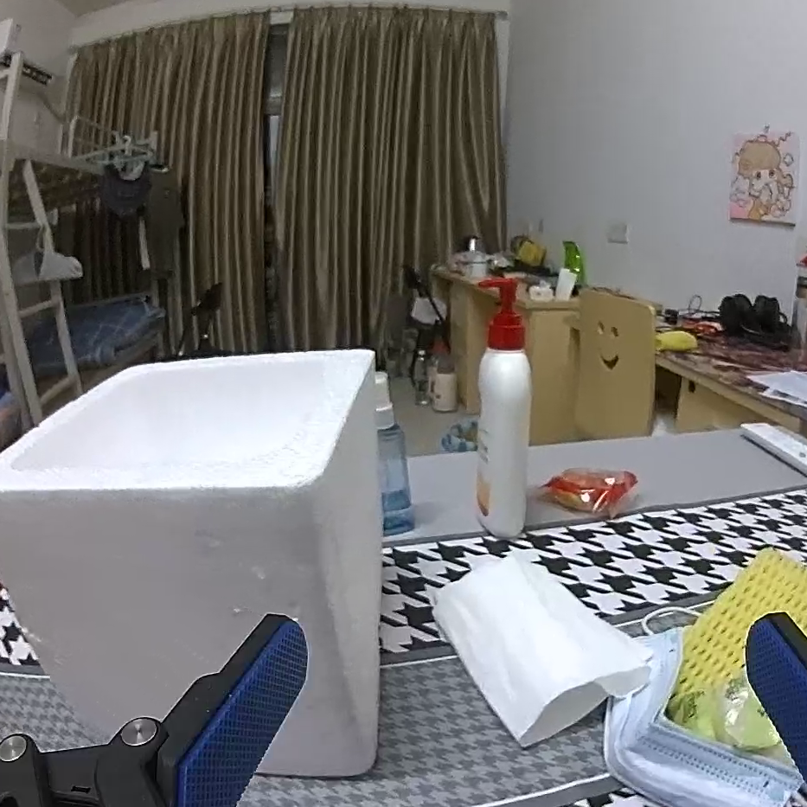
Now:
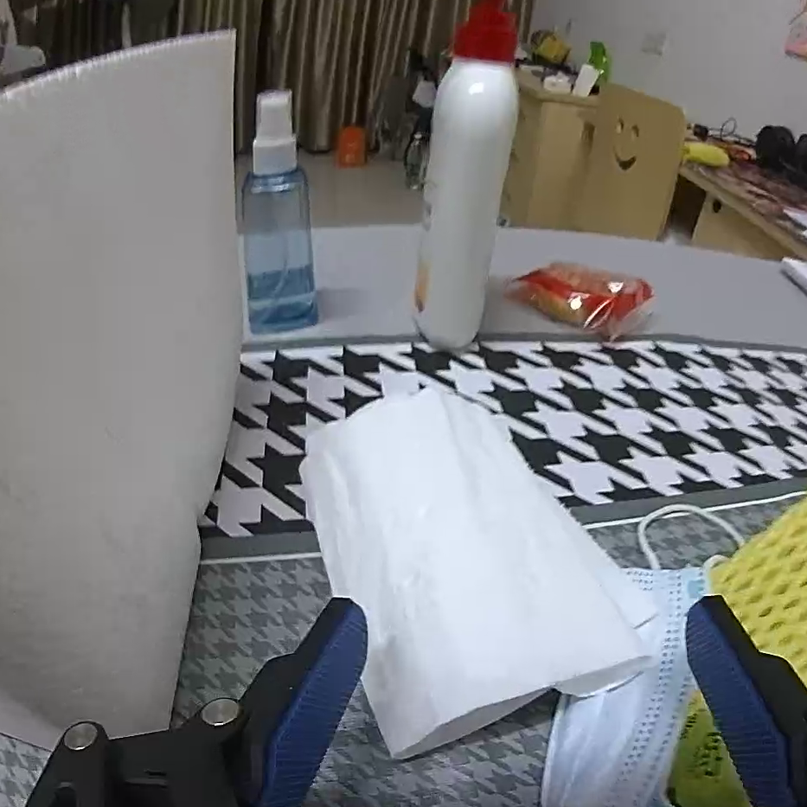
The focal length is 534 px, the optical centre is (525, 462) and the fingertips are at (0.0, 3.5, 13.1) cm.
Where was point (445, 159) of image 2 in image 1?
[493, 417]
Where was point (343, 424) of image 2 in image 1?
[462, 580]
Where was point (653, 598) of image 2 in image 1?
[652, 647]
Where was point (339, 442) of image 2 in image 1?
[459, 592]
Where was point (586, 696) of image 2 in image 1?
[622, 698]
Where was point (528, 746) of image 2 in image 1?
[593, 736]
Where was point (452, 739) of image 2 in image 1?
[548, 735]
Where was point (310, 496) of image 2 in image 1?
[444, 625]
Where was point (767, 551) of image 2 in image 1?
[714, 613]
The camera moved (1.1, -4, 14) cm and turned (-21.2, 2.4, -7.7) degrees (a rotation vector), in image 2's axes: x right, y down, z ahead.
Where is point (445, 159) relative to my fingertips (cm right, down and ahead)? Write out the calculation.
Same point in image 1: (493, 417)
Lens distortion: too large to triangulate
Estimated depth ≈ 20.2 cm
Right of the camera ≈ -3.4 cm
Down from the camera ≈ -13.1 cm
From the fingertips = (right, down, depth) - fingertips = (-3.4, -13.1, 20.2) - (0.0, 3.5, 13.1) = (-3.4, -16.6, 7.1) cm
Between the fingers? no
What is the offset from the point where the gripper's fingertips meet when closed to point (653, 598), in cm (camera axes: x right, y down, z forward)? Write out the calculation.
Same point in image 1: (652, 647)
Lens distortion: too large to triangulate
Estimated depth ≈ 16.0 cm
Right of the camera ≈ 4.0 cm
Down from the camera ≈ 4.3 cm
From the fingertips = (right, down, depth) - fingertips = (4.0, 4.3, 16.0) - (0.0, 3.5, 13.1) = (4.0, 0.8, 2.9) cm
Between the fingers? no
